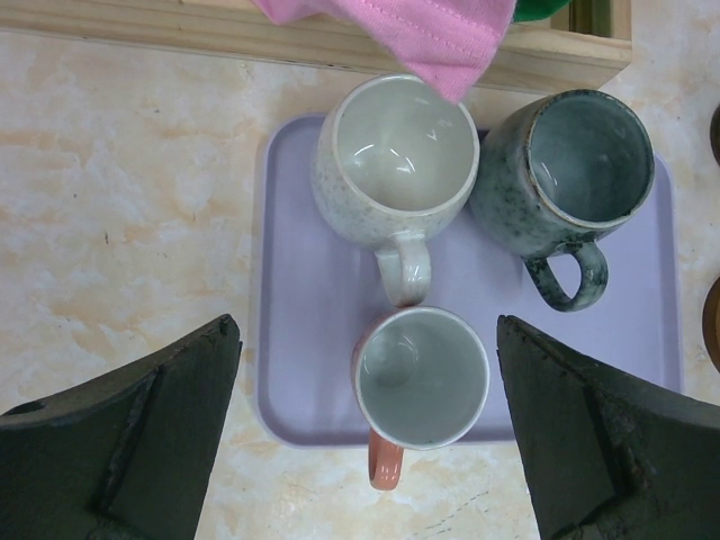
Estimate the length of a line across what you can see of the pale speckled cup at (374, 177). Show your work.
Actual size ≈ 8.2 cm
Edges: (316, 153), (457, 213)
Apparent size = sqrt((457 - 316)^2 + (213 - 153)^2) = 153 px
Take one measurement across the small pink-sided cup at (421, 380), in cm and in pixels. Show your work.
Actual size ≈ 6.8 cm
Edges: (409, 309), (434, 448)
Apparent size = sqrt((434 - 409)^2 + (448 - 309)^2) = 141 px
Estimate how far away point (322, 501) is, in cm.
28.7
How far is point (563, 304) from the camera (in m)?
0.27
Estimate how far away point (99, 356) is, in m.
0.28
